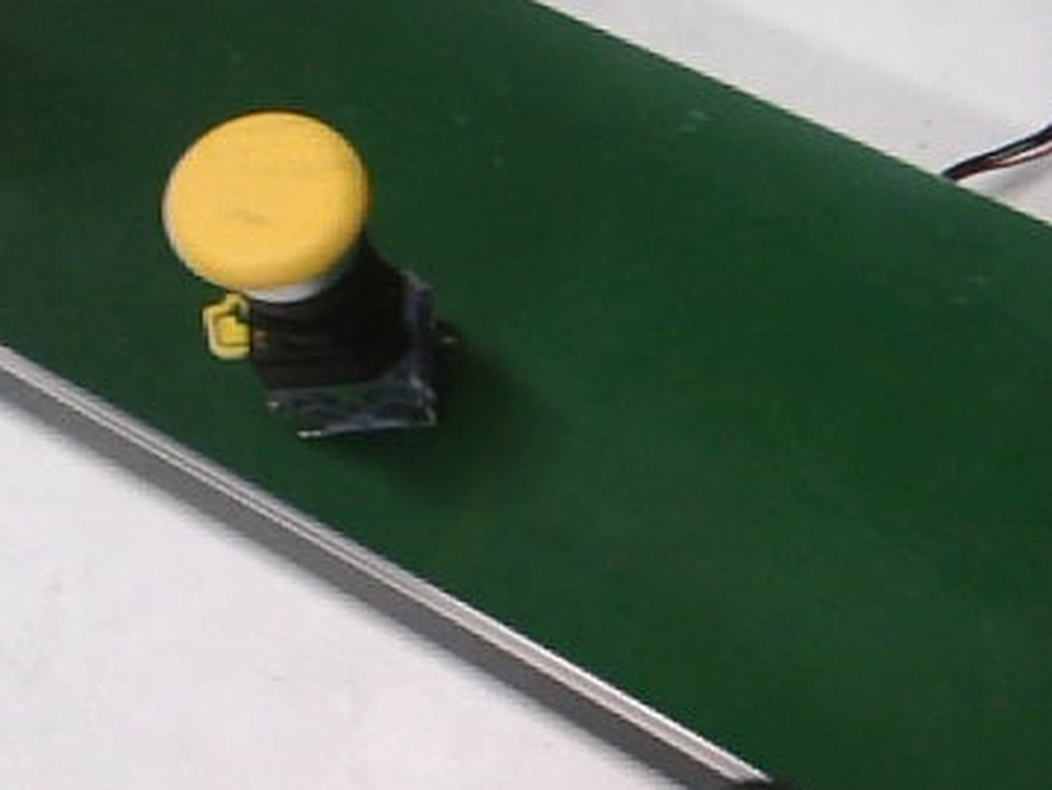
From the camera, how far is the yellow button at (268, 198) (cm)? 26.5 centimetres
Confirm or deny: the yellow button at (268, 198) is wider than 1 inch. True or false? True
